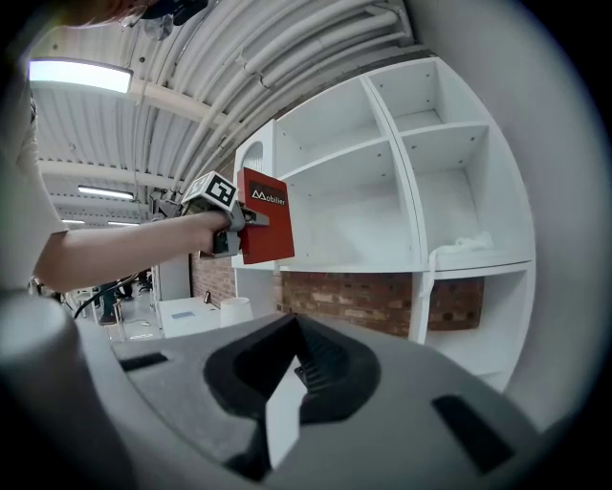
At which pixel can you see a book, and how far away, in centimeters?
<273, 239>, 38.9 cm
